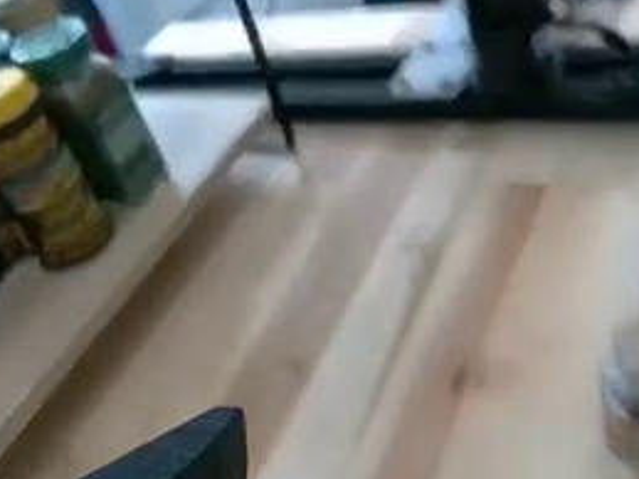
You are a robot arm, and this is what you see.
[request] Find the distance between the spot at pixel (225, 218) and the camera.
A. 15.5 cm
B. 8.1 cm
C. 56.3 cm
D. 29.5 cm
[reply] C
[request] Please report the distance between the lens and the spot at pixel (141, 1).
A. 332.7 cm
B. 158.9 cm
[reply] A
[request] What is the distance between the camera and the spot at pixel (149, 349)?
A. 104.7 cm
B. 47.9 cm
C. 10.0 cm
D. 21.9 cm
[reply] B
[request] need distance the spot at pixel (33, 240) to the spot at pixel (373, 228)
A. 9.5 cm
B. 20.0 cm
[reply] B
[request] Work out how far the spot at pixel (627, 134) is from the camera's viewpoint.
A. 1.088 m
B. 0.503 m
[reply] B
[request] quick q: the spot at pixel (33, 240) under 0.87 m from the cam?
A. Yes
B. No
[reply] A
